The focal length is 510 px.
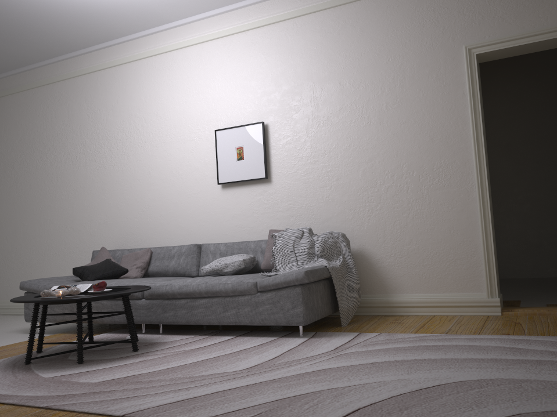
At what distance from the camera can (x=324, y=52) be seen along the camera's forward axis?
491 centimetres

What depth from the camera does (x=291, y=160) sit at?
504cm

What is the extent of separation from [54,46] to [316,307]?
4.59 meters

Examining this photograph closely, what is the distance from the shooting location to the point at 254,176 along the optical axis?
5144 millimetres

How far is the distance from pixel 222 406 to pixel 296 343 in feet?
4.33

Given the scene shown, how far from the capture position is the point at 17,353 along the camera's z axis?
396cm

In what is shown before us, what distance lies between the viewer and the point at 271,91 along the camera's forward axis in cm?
516

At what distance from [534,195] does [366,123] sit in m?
3.67

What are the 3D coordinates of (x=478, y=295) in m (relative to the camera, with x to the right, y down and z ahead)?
(1.65, 0.72, 4.21)

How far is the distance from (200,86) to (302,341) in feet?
10.4

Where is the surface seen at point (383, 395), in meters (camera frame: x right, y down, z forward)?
(0.46, 0.82, 2.25)

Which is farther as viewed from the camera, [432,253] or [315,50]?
[315,50]

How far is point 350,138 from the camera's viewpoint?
4.76m

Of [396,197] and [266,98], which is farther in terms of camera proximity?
[266,98]

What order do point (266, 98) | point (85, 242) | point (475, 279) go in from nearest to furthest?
1. point (475, 279)
2. point (266, 98)
3. point (85, 242)

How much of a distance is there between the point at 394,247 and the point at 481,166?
39.7 inches

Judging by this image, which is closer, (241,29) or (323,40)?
(323,40)

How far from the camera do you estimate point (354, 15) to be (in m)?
4.78

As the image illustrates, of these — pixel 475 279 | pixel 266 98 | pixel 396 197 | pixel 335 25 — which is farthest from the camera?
pixel 266 98

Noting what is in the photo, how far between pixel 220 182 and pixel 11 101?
3578 mm

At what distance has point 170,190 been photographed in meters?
5.69

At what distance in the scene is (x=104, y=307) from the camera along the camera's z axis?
453 cm

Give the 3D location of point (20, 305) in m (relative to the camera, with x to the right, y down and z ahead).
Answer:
(-3.30, 1.25, 6.69)
